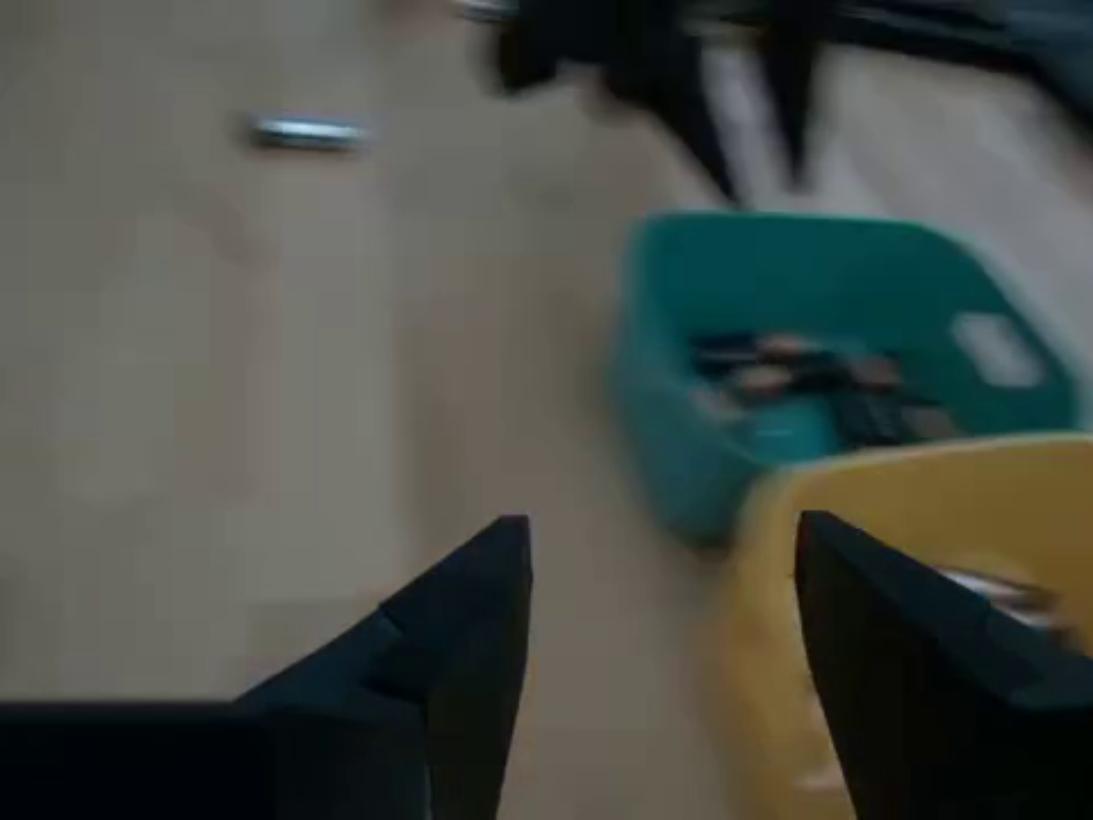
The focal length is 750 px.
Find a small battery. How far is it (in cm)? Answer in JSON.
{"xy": [278, 133], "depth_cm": 30.9}
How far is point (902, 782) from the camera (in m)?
0.074
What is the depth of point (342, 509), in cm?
21.7
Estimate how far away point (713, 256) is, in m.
0.264
